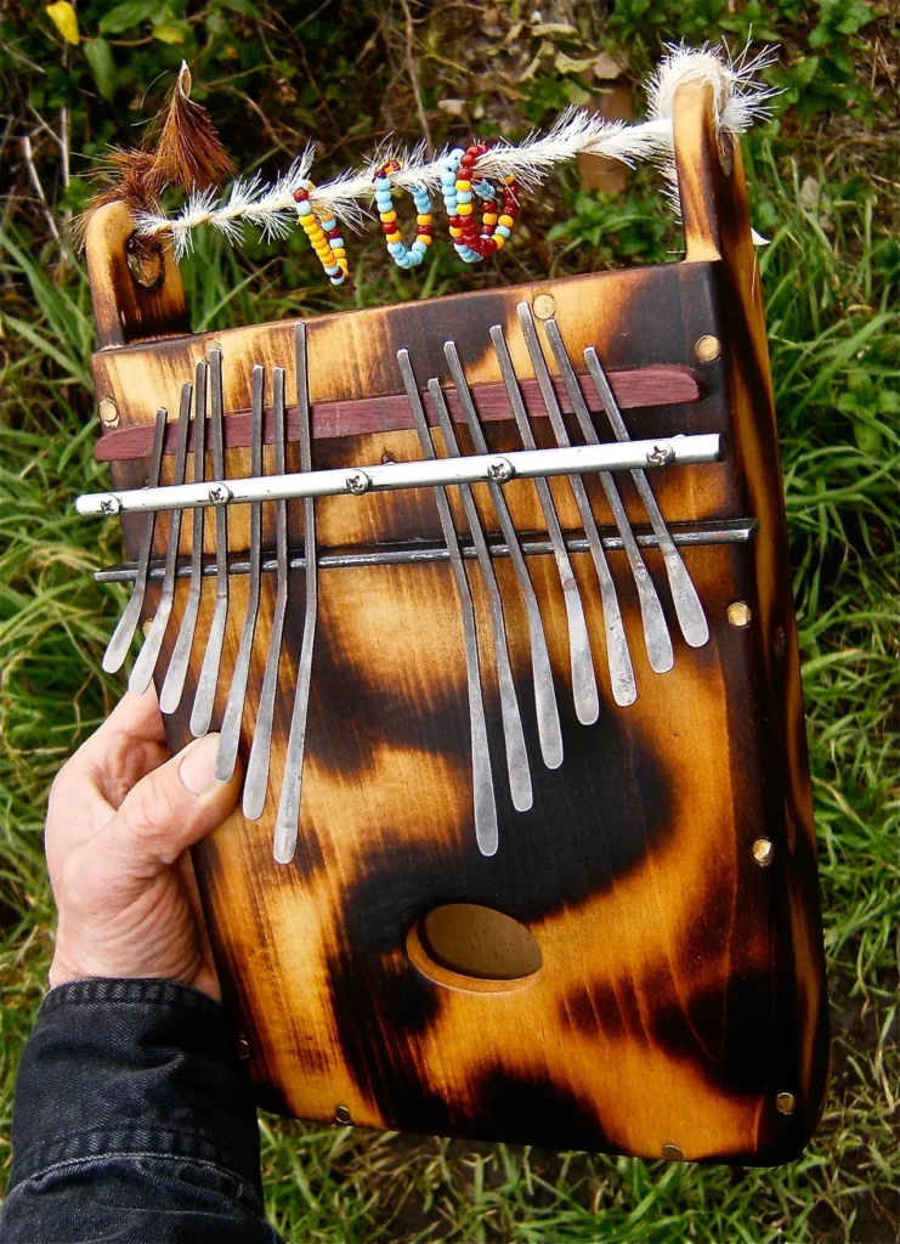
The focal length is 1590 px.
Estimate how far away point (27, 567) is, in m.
0.69
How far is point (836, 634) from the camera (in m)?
0.66
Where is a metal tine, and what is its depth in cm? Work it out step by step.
Location: (310, 633)
Edge pixels: (287, 861), (303, 323)
Size in the image = √((303 − 287)² + (861 − 323)²) = 538 px
Real size ≈ 16.1 cm
Distance = focal length × real size / size in the image = 1590 × 16.1 / 538 = 47.6 cm
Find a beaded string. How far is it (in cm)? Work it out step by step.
Location: (464, 208)
Edge pixels: (460, 147), (486, 256)
Size in the image = √((486 − 460)² + (256 − 147)²) = 112 px
Real size ≈ 3.5 cm
Distance = focal length × real size / size in the image = 1590 × 3.5 / 112 = 49.7 cm
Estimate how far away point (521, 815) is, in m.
0.49
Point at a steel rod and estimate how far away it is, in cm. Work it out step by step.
Location: (408, 473)
Edge pixels: (74, 503), (722, 448)
Size in the image = √((722 − 74)² + (503 − 448)²) = 650 px
Real size ≈ 18.7 cm
Distance = focal length × real size / size in the image = 1590 × 18.7 / 650 = 45.7 cm
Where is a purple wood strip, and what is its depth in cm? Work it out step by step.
Location: (397, 413)
Edge pixels: (94, 453), (695, 383)
Size in the image = √((695 − 94)² + (453 − 383)²) = 605 px
Real size ≈ 17.8 cm
Distance = focal length × real size / size in the image = 1590 × 17.8 / 605 = 46.8 cm
